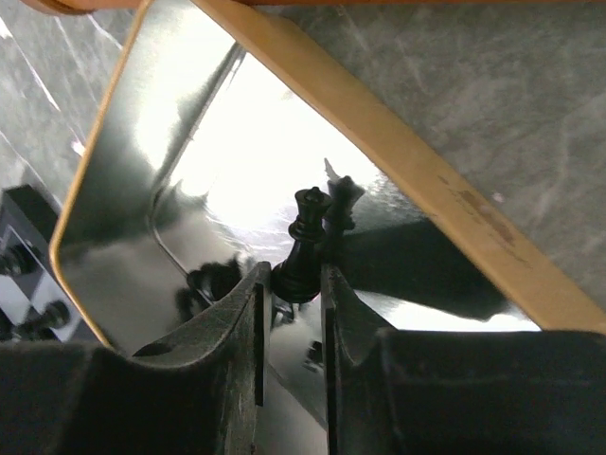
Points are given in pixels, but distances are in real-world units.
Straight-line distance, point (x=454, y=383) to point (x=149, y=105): 4.9 in.
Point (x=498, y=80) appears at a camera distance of 4.4 in.
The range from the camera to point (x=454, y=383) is 1.2 in.
